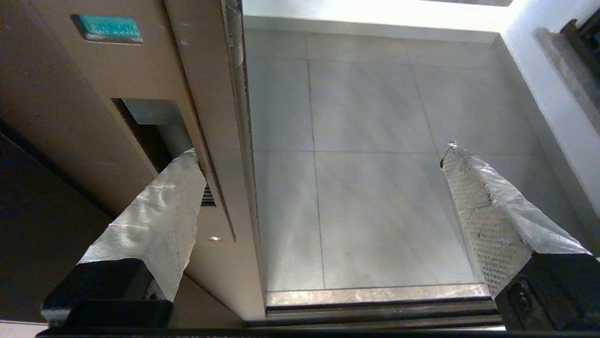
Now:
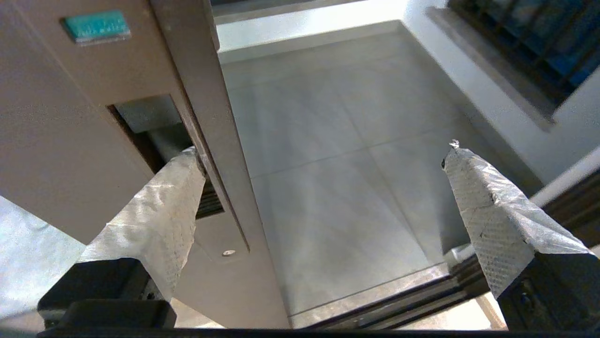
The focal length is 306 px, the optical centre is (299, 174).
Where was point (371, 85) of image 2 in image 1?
[454, 93]
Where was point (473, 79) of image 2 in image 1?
[565, 114]
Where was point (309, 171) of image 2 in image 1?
[377, 160]
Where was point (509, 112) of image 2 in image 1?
[596, 158]
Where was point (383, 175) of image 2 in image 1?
[447, 184]
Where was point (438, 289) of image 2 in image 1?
[478, 307]
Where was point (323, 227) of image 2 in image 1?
[380, 217]
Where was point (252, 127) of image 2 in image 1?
[331, 103]
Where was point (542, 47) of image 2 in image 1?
out of view
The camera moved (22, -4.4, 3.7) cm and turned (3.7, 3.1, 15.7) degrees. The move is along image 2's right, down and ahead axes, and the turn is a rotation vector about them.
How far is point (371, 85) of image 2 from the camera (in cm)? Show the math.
In image 1: (454, 93)
Lens distortion: small
Without the rotation = (454, 93) rotated by (-3.7, -3.1, -15.7) degrees = (408, 80)
Parallax in x = 408 - 371 = 37 px
Pixels from centre = 408 - 299 = 109 px
Depth = (focal length * move right - pixels from centre * move ahead) / parallax = (306 * 22 - 109 * 3.7) / 37 = (6732 - 403.3) / 37 = 6328.7 / 37 = 171.0 cm
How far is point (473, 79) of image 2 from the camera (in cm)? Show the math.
In image 1: (565, 114)
Lens distortion: small
Without the rotation = (565, 114) rotated by (-3.7, -3.1, -15.7) degrees = (512, 73)
Parallax in x = 512 - 473 = 39 px
Pixels from centre = 512 - 299 = 213 px
Depth = (focal length * move right - pixels from centre * move ahead) / parallax = (306 * 22 - 213 * 3.7) / 39 = (6732 - 788.1) / 39 = 5943.9 / 39 = 152.4 cm
